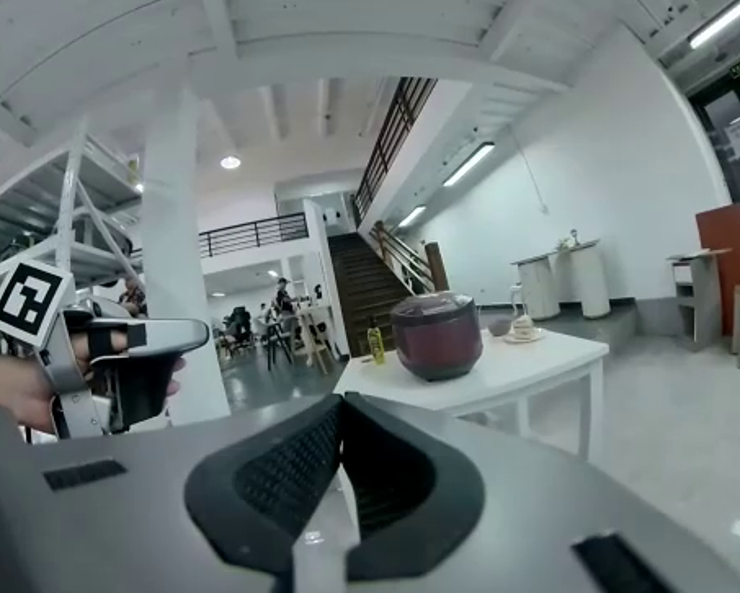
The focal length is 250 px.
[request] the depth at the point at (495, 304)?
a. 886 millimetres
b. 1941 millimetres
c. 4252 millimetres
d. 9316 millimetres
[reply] c
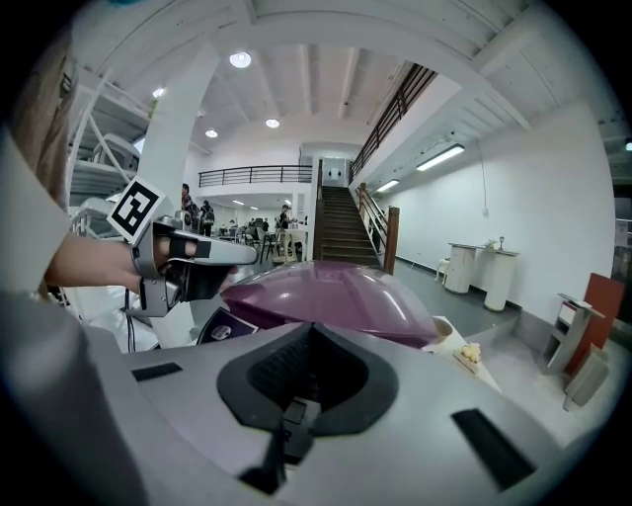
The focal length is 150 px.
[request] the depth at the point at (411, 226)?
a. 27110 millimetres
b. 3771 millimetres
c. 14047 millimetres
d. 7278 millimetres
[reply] b
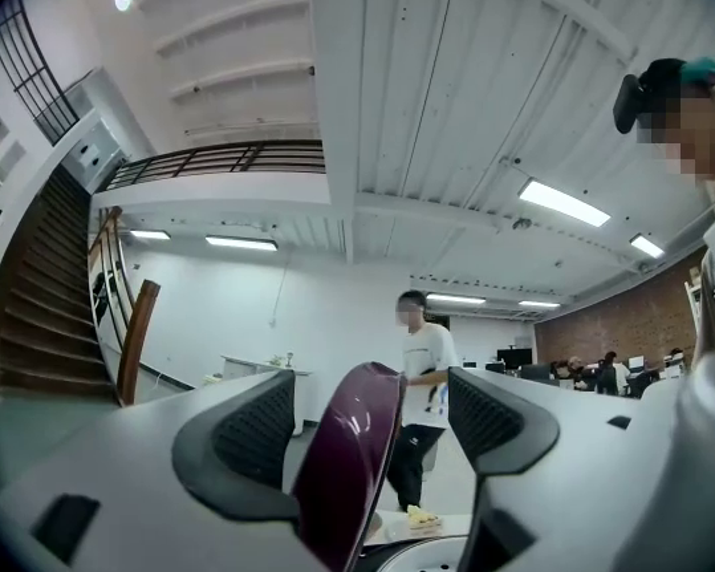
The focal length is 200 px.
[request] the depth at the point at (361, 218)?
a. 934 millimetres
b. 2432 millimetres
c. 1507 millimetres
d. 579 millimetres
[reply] b
